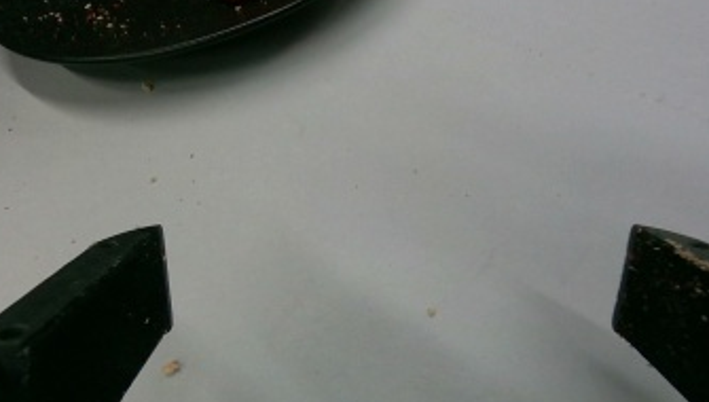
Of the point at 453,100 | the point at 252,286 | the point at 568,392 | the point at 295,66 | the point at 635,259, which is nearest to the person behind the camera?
the point at 635,259

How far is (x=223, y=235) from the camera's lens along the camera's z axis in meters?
0.142

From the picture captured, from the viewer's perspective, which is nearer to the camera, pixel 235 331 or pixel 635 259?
pixel 635 259

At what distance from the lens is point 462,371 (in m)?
0.110

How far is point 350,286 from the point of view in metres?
0.126

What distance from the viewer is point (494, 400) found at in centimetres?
10.5

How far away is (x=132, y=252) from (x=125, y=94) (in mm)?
138

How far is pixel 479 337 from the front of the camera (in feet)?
0.374

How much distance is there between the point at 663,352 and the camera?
0.250 ft

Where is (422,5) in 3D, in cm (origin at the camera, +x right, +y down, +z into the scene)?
(2.9, -8.4, 19.6)

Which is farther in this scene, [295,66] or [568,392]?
[295,66]

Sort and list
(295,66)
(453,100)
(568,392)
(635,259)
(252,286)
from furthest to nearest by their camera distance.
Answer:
(295,66), (453,100), (252,286), (568,392), (635,259)

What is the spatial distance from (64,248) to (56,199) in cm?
2.3

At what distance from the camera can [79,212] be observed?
0.154 meters

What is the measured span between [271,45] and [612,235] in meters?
0.146

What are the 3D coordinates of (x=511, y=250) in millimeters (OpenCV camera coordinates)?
(43, 14, 126)

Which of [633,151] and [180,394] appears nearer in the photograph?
[180,394]

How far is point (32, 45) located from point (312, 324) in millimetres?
162

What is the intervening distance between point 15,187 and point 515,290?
0.572ft

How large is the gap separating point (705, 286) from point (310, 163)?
0.111 m

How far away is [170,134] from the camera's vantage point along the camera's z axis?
0.171m

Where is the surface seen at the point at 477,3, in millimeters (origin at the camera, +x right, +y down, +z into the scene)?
(51, -83, 191)

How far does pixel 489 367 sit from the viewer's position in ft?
0.360
